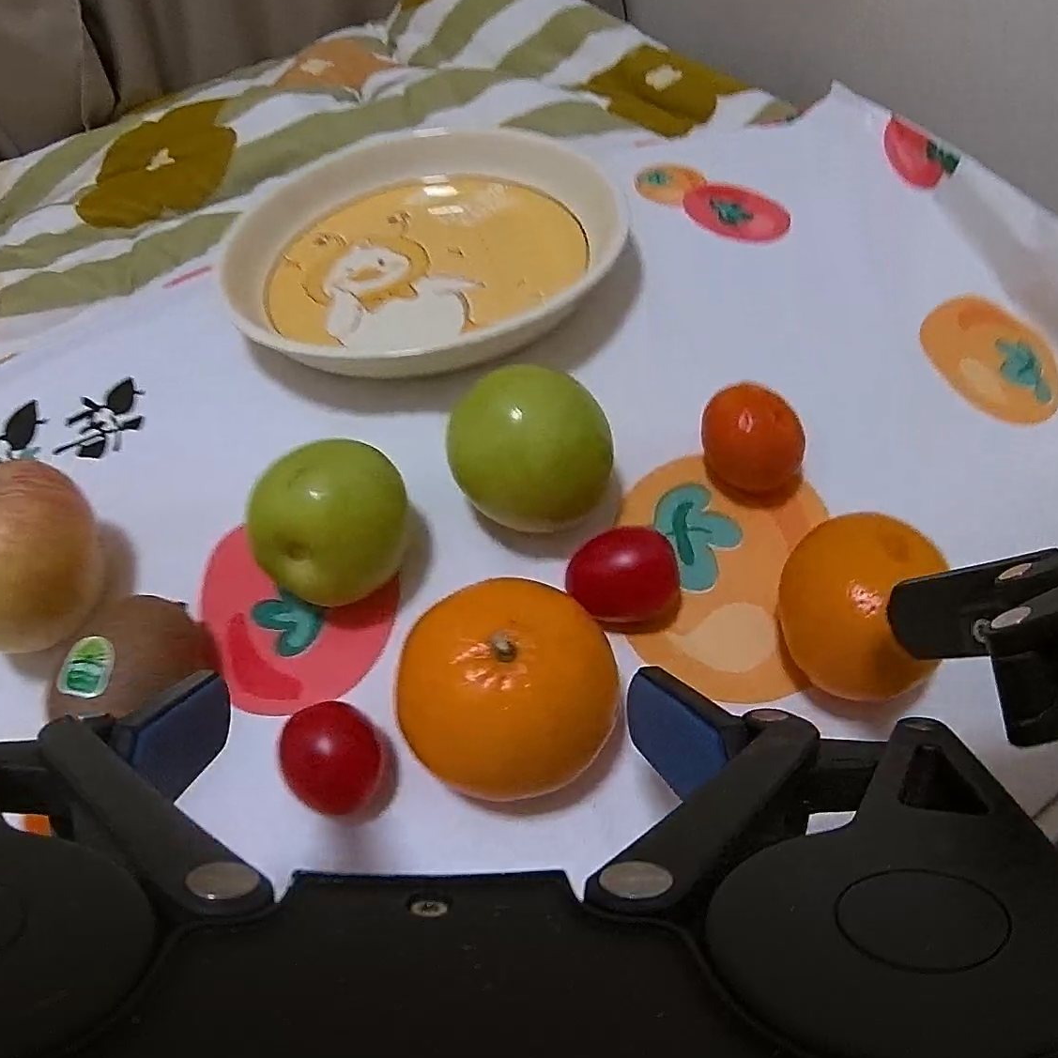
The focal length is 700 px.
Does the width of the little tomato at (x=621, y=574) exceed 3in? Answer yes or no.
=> No
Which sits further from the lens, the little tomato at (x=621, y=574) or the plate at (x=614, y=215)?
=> The plate
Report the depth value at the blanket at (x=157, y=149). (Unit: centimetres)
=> 84.1cm
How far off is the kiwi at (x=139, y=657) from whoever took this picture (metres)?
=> 0.202m
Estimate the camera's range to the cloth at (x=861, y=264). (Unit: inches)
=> 11.6in
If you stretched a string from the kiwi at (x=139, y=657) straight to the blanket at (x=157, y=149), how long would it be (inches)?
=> 35.6in
